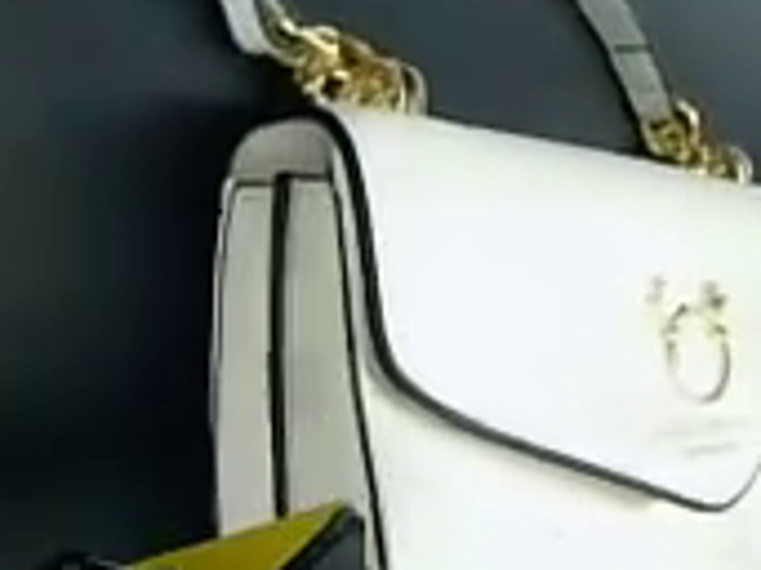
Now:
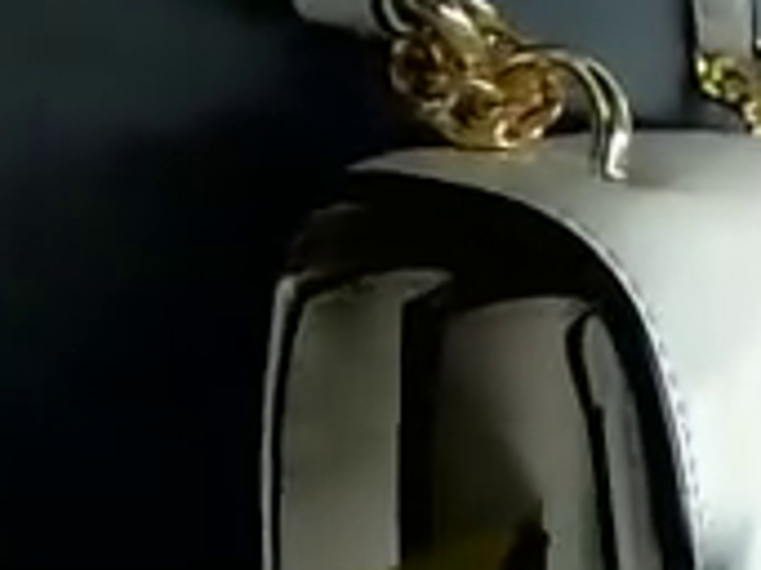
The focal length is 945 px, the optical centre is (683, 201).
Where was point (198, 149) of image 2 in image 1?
[196, 144]
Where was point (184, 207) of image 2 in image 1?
[188, 174]
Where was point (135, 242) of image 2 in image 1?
[158, 186]
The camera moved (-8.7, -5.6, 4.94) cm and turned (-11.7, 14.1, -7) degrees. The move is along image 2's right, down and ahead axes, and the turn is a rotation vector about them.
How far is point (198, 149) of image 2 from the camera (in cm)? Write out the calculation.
Match in image 1: (196, 144)
Lens distortion: too large to triangulate
Depth by eye ≈ 9.7 cm
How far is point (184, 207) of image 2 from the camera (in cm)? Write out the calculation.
Match in image 1: (188, 174)
Lens distortion: too large to triangulate
Depth by eye ≈ 9.7 cm
